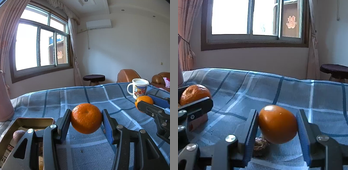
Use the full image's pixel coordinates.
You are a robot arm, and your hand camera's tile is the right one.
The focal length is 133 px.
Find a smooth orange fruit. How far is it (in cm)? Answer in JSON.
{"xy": [277, 124], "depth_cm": 10.3}
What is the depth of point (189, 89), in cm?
14.7
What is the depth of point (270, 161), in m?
0.184
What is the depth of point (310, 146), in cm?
7.0
